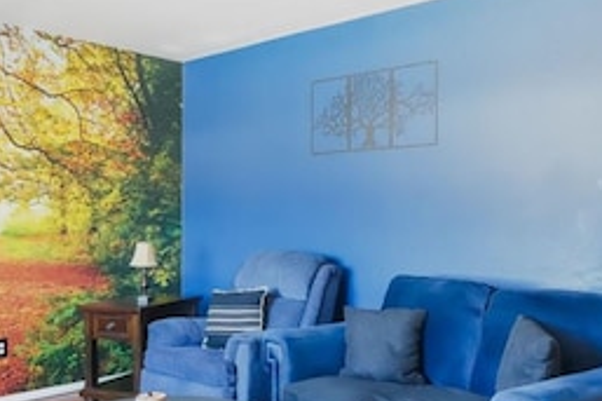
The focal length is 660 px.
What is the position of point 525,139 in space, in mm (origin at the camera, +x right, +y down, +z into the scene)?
(1155, -309, 3336)

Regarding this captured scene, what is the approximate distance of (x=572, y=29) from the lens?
125 inches

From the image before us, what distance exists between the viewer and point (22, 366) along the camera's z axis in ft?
14.5

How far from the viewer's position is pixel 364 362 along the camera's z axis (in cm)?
306

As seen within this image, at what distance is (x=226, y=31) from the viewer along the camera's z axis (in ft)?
14.9

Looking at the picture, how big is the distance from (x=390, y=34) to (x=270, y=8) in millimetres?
731

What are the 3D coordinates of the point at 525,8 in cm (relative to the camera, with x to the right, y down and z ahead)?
(116, -98, 336)

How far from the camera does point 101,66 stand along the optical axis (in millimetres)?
4873

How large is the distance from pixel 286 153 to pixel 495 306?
2.06 m

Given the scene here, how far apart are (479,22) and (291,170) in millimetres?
1601

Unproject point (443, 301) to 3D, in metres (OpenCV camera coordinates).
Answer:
(0.69, 0.48, 3.12)

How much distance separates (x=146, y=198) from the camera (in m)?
5.10

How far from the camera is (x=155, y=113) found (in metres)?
5.19

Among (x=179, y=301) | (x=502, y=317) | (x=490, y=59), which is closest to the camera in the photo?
(x=502, y=317)

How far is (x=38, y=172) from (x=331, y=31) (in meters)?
2.15

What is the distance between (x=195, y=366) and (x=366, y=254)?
1229 mm

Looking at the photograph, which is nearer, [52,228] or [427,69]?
[427,69]

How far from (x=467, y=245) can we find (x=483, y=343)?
793 millimetres

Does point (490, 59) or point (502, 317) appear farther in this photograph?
point (490, 59)

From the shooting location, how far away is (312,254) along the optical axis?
4.23 metres

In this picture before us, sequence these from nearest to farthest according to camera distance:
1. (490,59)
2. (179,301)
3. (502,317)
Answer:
1. (502,317)
2. (490,59)
3. (179,301)

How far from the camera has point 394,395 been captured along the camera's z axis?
276 cm
